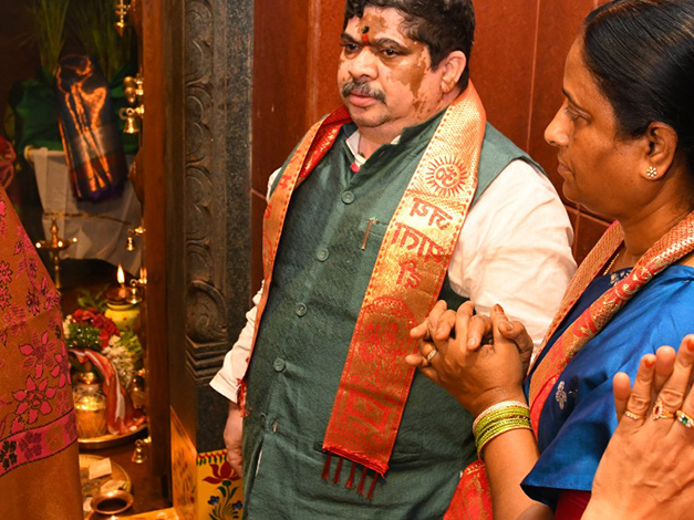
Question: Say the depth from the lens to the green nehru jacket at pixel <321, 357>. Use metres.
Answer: 1.53 meters

